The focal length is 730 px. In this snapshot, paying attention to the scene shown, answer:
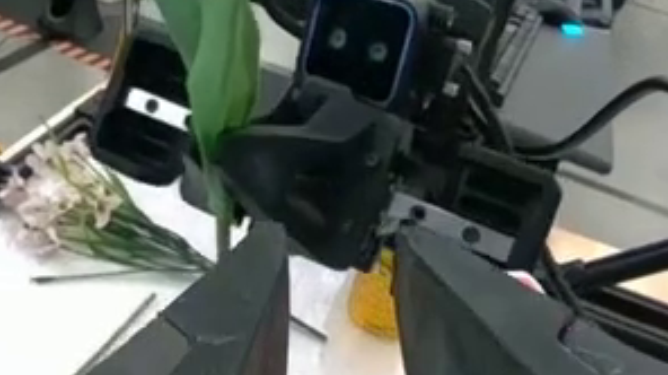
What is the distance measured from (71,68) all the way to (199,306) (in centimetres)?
278.8

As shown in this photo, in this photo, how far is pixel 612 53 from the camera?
4.501 ft

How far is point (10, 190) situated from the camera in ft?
2.107

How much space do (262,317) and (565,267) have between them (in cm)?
71.5

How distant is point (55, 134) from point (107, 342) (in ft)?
0.930

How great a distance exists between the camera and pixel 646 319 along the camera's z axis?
2.556 feet

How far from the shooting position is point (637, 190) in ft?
9.982

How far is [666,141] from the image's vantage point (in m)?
3.535

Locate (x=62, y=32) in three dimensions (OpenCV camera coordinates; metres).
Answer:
(-1.108, -0.628, 2.860)

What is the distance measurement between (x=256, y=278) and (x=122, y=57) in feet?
0.811

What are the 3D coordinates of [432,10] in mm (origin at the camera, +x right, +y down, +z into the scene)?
(39, -71, 292)

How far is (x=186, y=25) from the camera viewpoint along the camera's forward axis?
0.203 m

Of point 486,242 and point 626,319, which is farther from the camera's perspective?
point 626,319

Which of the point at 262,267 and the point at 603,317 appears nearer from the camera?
the point at 262,267

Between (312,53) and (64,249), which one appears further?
(64,249)

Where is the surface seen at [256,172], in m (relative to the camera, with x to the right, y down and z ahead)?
(-0.025, -0.005, 0.230)

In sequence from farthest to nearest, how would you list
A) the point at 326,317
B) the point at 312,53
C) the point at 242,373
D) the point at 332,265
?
the point at 326,317, the point at 312,53, the point at 332,265, the point at 242,373

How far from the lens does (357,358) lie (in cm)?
62.8

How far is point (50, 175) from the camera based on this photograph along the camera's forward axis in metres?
0.658

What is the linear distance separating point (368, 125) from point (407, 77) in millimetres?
47

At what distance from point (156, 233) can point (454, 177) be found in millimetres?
429

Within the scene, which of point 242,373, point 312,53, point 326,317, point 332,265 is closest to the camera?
point 242,373

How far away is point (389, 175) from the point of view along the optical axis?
10.55 inches
